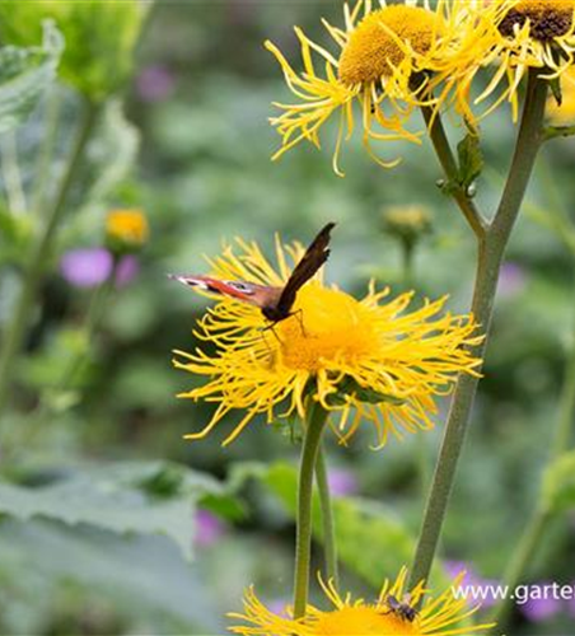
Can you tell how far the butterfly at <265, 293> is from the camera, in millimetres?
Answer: Somewhere near 507 millimetres.
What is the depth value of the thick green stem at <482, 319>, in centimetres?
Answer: The thick green stem at <482, 319> sits about 52.4 centimetres away.
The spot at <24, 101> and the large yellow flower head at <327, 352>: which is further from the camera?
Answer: The spot at <24, 101>, it's more distant.
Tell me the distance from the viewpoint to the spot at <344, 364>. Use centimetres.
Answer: Close to 51.0 centimetres.
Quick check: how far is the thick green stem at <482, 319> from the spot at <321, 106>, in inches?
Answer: Estimated: 2.7 inches.
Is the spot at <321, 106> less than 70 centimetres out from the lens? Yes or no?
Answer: yes
